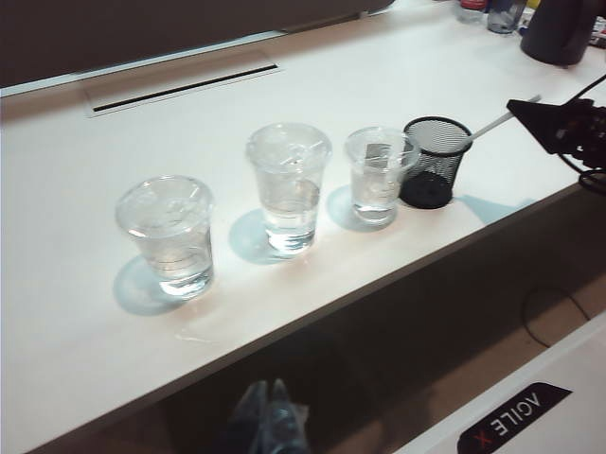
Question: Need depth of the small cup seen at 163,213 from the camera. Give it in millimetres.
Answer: 436 mm

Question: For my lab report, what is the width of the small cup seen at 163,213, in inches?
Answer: 3.4 in

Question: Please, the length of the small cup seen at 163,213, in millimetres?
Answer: 135 mm

